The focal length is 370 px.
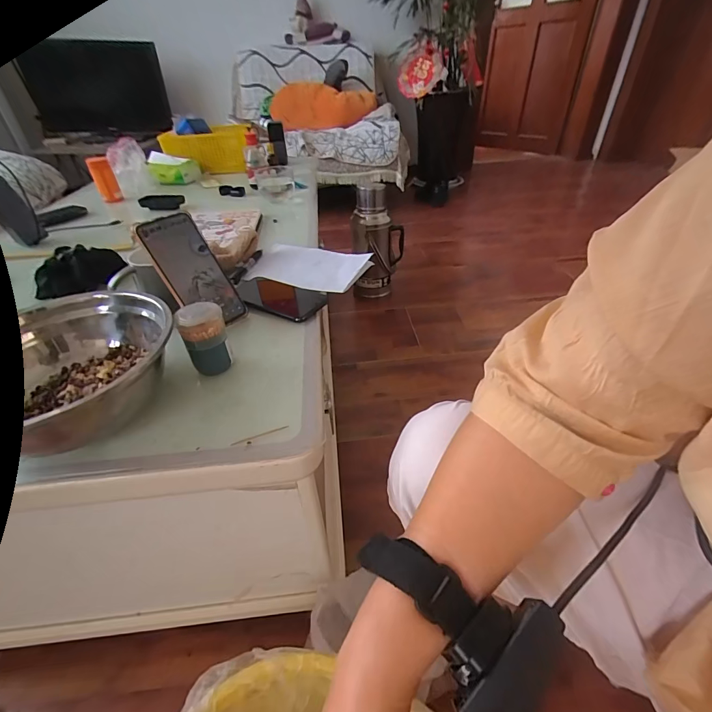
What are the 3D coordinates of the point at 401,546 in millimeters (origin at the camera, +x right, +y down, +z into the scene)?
(27, 113, 219)

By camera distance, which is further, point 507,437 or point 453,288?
point 453,288

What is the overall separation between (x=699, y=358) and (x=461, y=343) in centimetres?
104.9

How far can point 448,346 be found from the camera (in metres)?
1.20

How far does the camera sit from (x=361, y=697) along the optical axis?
17.9cm

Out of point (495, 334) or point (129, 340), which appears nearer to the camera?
point (129, 340)

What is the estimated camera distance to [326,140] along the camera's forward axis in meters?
1.94

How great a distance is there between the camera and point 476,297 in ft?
4.72

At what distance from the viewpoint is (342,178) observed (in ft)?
6.48

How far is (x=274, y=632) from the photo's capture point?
24.33 inches

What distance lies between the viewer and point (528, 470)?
22.9 centimetres

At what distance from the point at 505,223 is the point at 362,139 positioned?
2.828 ft

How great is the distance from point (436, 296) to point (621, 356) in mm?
1284

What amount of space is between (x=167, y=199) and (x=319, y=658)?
40.44 inches

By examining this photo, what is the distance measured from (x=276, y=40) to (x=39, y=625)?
2.82 meters

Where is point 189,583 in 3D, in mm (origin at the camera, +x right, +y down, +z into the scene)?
(-250, 342, 555)

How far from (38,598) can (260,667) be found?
416mm

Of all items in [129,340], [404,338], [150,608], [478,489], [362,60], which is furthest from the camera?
[362,60]

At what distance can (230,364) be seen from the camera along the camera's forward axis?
432mm

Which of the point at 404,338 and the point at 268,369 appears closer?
the point at 268,369

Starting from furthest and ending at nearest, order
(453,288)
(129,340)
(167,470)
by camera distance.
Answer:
(453,288), (129,340), (167,470)

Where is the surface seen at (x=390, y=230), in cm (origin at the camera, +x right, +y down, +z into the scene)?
(12.1, -43.6, 128.3)

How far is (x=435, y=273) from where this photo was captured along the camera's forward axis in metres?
1.58
